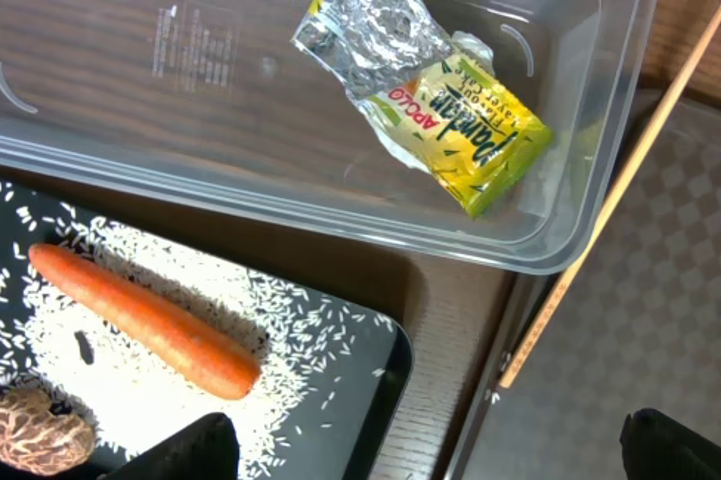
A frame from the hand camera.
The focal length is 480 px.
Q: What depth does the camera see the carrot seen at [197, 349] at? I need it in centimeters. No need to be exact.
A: 26 centimeters
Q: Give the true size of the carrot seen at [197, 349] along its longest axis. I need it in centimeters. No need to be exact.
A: 14 centimeters
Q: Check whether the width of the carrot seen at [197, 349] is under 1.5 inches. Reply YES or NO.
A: YES
